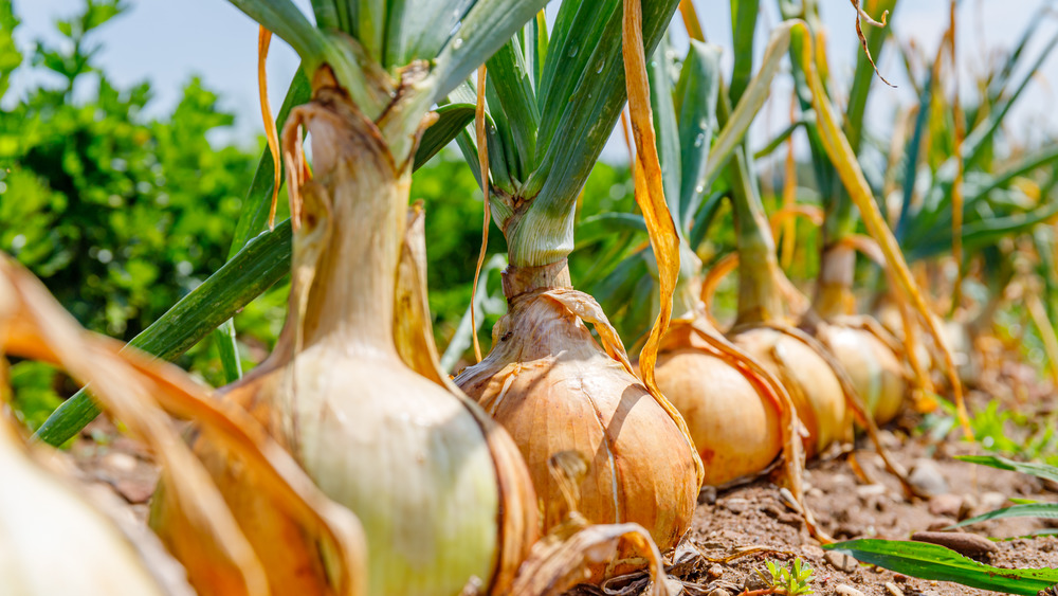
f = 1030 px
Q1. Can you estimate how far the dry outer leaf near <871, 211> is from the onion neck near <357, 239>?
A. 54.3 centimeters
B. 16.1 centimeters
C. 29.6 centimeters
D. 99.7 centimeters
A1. C

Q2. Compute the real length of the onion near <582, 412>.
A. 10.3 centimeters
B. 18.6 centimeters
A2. A

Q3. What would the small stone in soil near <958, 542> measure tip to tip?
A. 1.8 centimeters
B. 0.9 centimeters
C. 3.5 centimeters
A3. C

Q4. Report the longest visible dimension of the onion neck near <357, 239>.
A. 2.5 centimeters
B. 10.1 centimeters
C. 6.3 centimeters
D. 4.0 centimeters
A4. C

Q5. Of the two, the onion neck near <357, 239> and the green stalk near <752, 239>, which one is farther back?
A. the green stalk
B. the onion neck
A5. A

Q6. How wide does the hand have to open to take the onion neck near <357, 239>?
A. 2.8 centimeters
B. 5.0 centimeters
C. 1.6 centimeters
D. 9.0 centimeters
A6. A

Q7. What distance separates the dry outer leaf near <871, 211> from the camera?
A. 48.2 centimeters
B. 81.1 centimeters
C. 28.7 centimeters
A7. A

